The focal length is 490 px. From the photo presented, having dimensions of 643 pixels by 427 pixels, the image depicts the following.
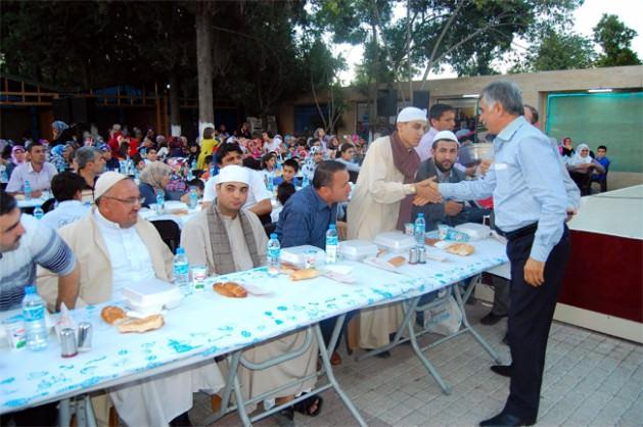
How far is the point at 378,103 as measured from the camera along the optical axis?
16.9 m

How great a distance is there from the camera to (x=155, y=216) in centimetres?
501

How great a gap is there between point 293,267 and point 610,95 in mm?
14359

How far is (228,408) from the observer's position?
99.0 inches

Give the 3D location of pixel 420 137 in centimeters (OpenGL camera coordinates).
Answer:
(75, 57, -372)

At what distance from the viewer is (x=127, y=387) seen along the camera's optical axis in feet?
7.75

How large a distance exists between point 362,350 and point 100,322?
2026mm

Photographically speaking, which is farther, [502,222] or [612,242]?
[612,242]

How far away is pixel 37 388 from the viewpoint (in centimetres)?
158

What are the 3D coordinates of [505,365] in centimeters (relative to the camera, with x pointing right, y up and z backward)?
(124, -102, -334)

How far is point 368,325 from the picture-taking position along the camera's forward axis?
351 centimetres

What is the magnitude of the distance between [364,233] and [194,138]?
21.1 meters

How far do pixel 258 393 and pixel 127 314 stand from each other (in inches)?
37.0

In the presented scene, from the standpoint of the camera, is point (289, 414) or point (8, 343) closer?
point (8, 343)

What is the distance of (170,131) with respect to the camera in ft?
75.2

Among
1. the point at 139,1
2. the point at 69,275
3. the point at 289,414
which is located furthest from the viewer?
the point at 139,1

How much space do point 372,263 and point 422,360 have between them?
2.29ft

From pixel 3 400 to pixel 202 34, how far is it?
13.9m

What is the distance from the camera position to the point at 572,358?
3510mm

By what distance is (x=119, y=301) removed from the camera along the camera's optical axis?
2285 mm

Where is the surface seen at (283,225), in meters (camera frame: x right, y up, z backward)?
(-0.26, -0.08, -3.35)

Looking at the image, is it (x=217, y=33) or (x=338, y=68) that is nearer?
(x=217, y=33)

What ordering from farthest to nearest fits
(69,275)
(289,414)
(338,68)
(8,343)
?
1. (338,68)
2. (289,414)
3. (69,275)
4. (8,343)
